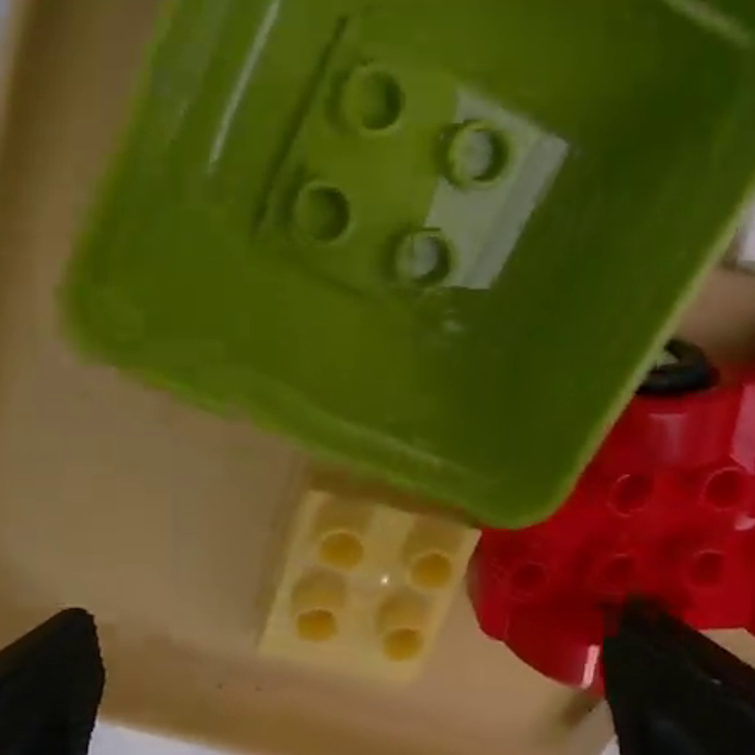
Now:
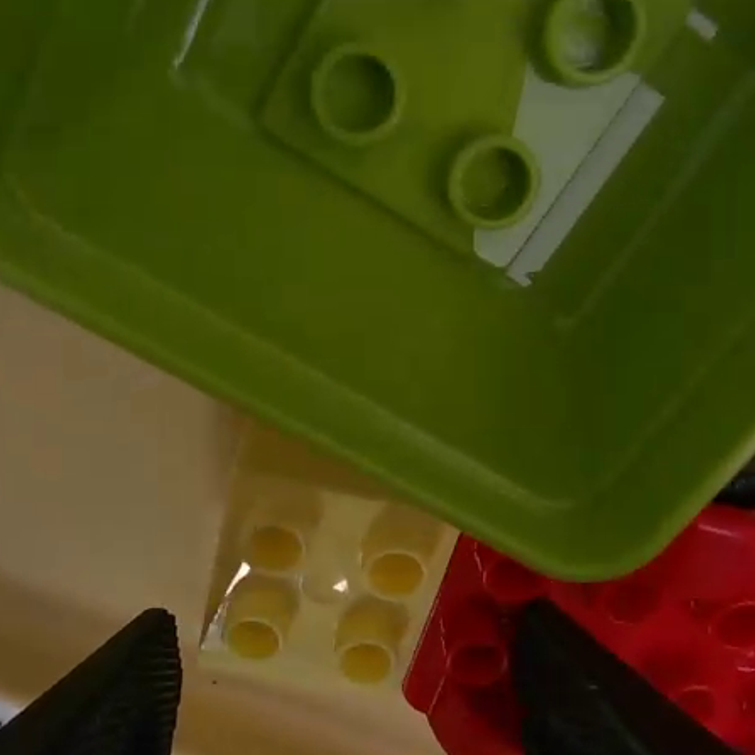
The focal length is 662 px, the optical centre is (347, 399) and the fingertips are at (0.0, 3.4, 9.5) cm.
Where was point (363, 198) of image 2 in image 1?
[339, 285]
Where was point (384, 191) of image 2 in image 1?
[350, 277]
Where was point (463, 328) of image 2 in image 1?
[420, 368]
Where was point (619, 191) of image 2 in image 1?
[516, 258]
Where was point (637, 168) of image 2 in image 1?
[526, 241]
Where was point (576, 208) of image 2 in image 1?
[489, 273]
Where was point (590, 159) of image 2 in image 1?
[493, 240]
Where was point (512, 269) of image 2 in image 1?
[450, 320]
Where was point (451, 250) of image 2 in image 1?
[405, 313]
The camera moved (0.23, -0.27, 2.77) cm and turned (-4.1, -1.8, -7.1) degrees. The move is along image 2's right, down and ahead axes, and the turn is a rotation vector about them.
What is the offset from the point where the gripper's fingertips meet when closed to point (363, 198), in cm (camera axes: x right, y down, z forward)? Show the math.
Same point in image 1: (339, 285)
Lens distortion: small
With the camera's turn undone = (339, 285) rotated by (4.1, 1.8, 7.1) degrees = (377, 237)
Shift in y = 237 - 198 = 39 px
Pixels from centre = 237 - 399 = -162 px
Depth = (focal length * move down - pixels from centre * move ahead) / shift = (662 * (-0.27) - (-162) * 2.77) / 39 = (-178.74 - (-448.74)) / 39 = 270 / 39 = 6.9 cm
Right of the camera = (x - centre x) * depth / focal length = (363 - 347) * 6.9 / 662 = 0.2 cm
Down from the camera = (y - centre y) * depth / focal length = (198 - 399) * 6.9 / 662 = -2.1 cm
From the fingertips = (right, down, depth) - fingertips = (0.2, -2.1, 6.9) - (0.0, 3.4, 9.5) = (0.2, -5.5, -2.6) cm
Would closing now pinch that exact spot? no
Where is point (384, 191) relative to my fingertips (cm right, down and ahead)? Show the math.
Same point in image 1: (350, 277)
Lens distortion: small
With the camera's turn undone = (350, 277) rotated by (4.1, 1.8, 7.1) degrees = (389, 230)
Shift in y = 230 - 191 = 39 px
Pixels from centre = 230 - 399 = -169 px
Depth = (focal length * move down - pixels from centre * move ahead) / shift = (662 * (-0.27) - (-169) * 2.77) / 39 = (-178.74 - (-468.13)) / 39 = 289.39 / 39 = 7.4 cm
Right of the camera = (x - centre x) * depth / focal length = (384 - 347) * 7.4 / 662 = 0.4 cm
Down from the camera = (y - centre y) * depth / focal length = (191 - 399) * 7.4 / 662 = -2.3 cm
From the fingertips = (right, down, depth) - fingertips = (0.4, -2.3, 7.4) - (0.0, 3.4, 9.5) = (0.4, -5.7, -2.1) cm
Would closing now pinch that exact spot? no
